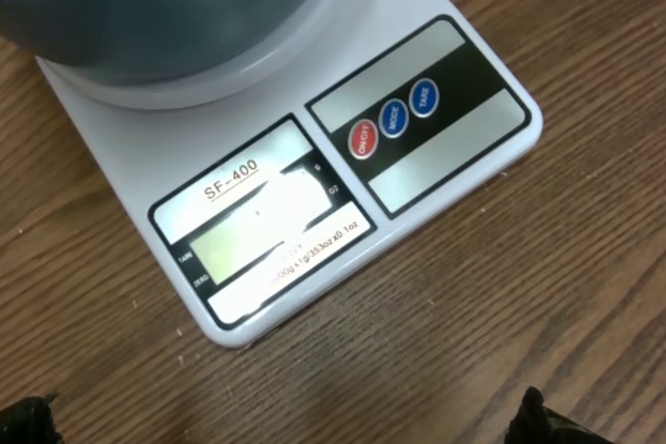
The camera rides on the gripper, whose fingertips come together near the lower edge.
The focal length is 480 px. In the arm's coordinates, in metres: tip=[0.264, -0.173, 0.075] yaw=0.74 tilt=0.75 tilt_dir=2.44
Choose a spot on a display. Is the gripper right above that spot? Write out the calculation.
Display: pixel (259, 227)
Spot straight below the gripper: (314, 413)
Offset right in the image ≈ -0.019 m
Offset up in the image ≈ 0.067 m
Image right, in the arm's axes = (cos(yaw), sin(yaw)) = (cos(0.74), sin(0.74)) = (0.738, 0.674)
Image up, in the arm's axes = (-sin(yaw), cos(yaw)) = (-0.674, 0.738)
Move = offset right × image right + offset up × image up = -0.019 × (0.738, 0.674) + 0.067 × (-0.674, 0.738) = (-0.059, 0.037) m
Goal = tip + move = (0.264, -0.173) + (-0.059, 0.037) = (0.205, -0.136) m
Distance to move = √((-0.059)² + 0.037²) = 0.070 m
Lined up (within 0.02 m)? 0.070 ≥ 0.02, so no
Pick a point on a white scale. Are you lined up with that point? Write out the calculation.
White scale: pixel (435, 155)
Spot straight below the gripper: (314, 413)
Offset right in the image ≈ 0.047 m
Offset up in the image ≈ 0.093 m
Image right, in the arm's axes = (cos(yaw), sin(yaw)) = (cos(0.74), sin(0.74)) = (0.738, 0.674)
Image up, in the arm's axes = (-sin(yaw), cos(yaw)) = (-0.674, 0.738)
Move = offset right × image right + offset up × image up = 0.047 × (0.738, 0.674) + 0.093 × (-0.674, 0.738) = (-0.028, 0.100) m
Goal = tip + move = (0.264, -0.173) + (-0.028, 0.100) = (0.236, -0.073) m
Distance to move = √((-0.028)² + 0.100²) = 0.104 m
Lined up (within 0.02 m)? 0.104 ≥ 0.02, so no
